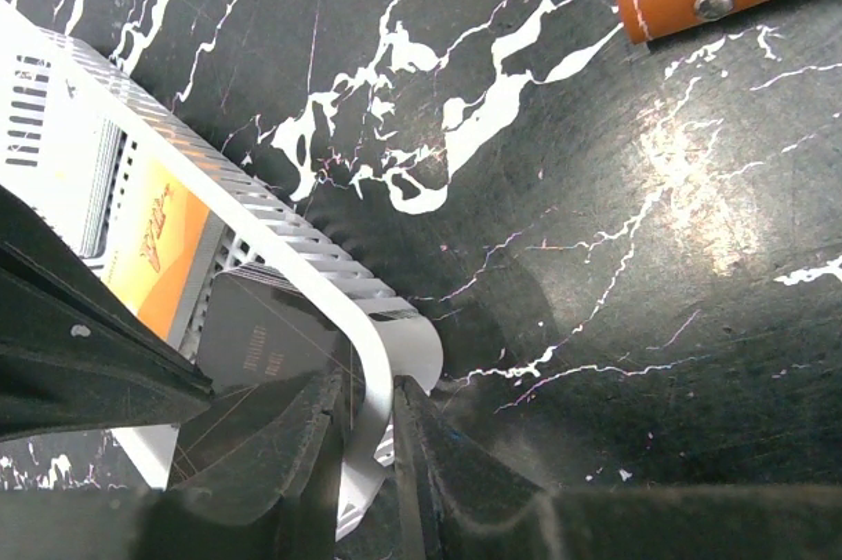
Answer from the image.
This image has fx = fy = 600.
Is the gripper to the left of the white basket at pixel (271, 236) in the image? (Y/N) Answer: N
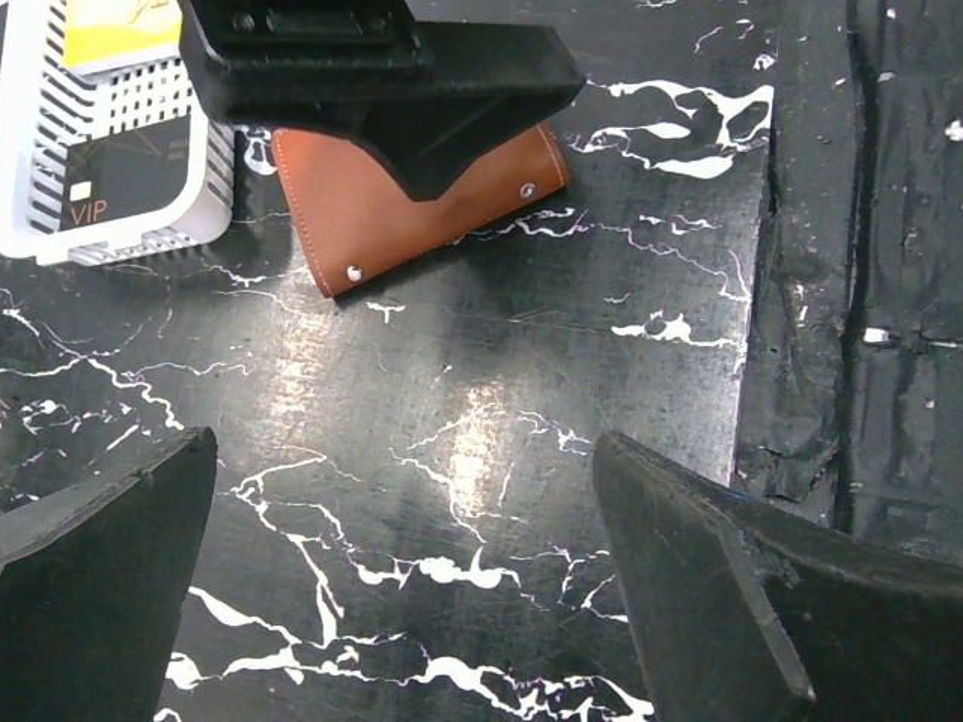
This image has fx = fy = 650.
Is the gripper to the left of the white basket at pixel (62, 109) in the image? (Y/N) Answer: N
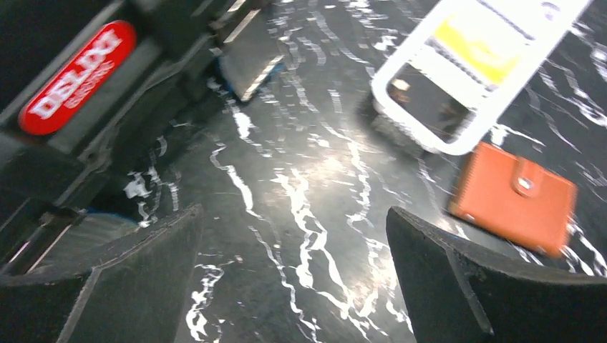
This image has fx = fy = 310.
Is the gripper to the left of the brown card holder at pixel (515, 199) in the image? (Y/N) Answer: Y
